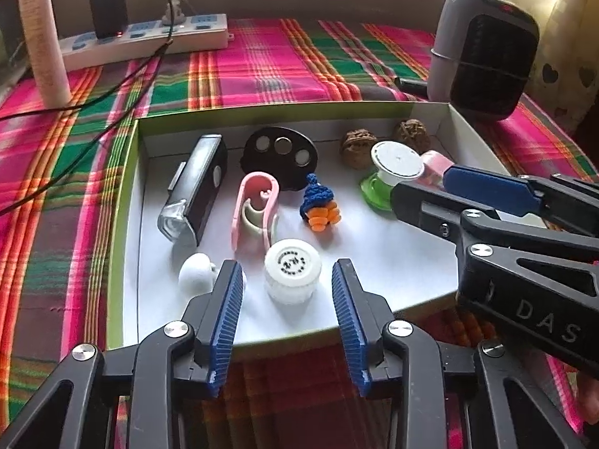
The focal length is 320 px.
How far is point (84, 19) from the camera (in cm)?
41.2
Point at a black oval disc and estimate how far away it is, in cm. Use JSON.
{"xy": [282, 157], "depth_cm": 18.9}
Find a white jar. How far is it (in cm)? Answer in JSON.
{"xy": [292, 268], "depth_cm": 14.2}
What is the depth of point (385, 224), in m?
0.18
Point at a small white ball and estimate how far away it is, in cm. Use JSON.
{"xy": [195, 272], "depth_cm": 13.0}
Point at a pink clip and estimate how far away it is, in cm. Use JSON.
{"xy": [253, 216], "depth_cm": 16.7}
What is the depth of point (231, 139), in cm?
21.0
